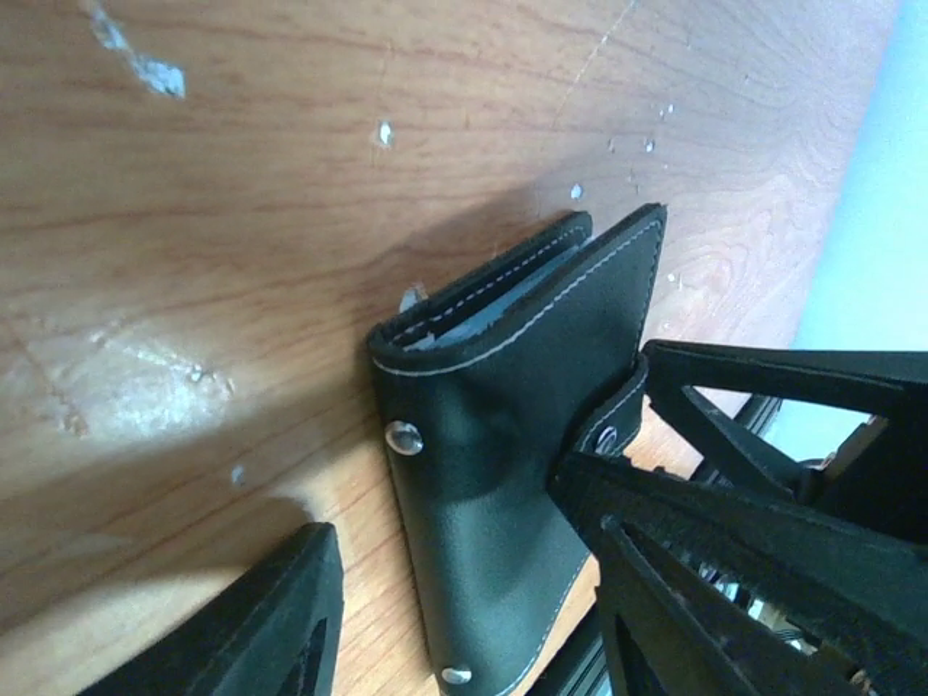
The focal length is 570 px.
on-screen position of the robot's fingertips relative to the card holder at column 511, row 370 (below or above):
below
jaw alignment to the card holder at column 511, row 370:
right by 0.3 inches, up by 1.1 inches
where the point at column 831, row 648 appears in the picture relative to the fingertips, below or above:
below
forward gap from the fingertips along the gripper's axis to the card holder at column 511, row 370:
0.5 inches
